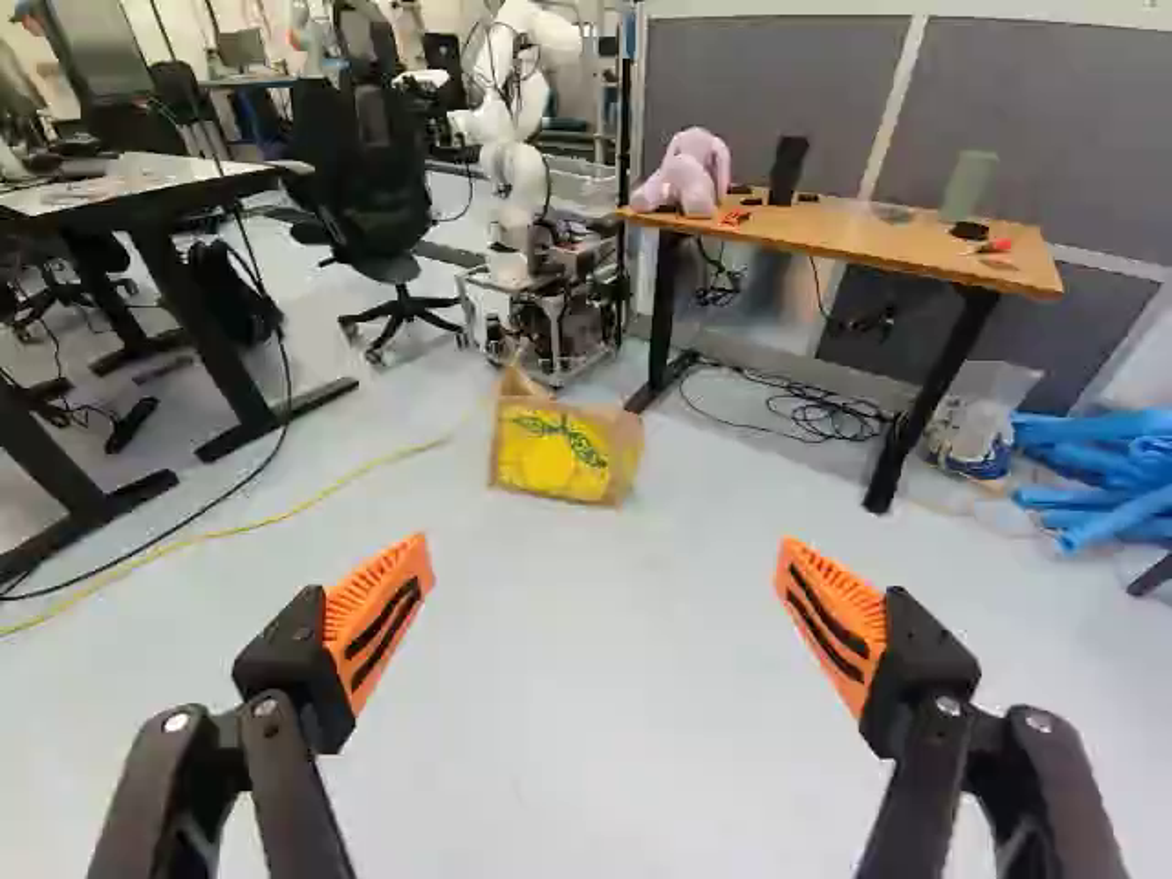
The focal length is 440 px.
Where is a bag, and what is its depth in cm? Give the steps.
Pixel: (563, 455)
Edge pixels: (495, 424), (642, 455)
Apparent size = √((642 - 495)² + (455 - 424)²) = 150 px
Actual size ≈ 43.6 cm
Depth = focal length · actual size / apparent size = 440 · 43.6 / 150 = 127.9 cm
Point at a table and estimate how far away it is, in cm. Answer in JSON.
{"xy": [854, 231], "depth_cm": 110.6}
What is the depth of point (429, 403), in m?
1.73
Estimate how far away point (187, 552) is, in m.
1.20
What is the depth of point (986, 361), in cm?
130.3
